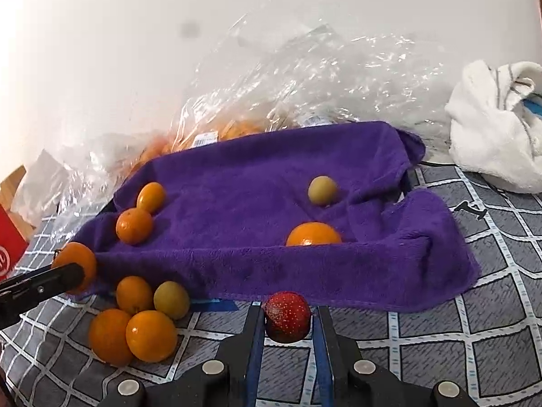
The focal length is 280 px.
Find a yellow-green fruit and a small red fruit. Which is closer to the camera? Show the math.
Yellow-green fruit: pixel (171, 300), depth ≈ 16.9 cm
Small red fruit: pixel (286, 310), depth ≈ 11.6 cm
Depths: 11.6 < 16.9
Closer to the camera: small red fruit
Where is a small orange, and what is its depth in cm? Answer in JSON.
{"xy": [151, 332], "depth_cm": 14.5}
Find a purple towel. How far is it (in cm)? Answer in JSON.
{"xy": [236, 196], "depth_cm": 28.1}
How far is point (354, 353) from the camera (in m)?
0.087
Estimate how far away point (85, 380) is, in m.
0.145
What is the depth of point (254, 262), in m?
0.163
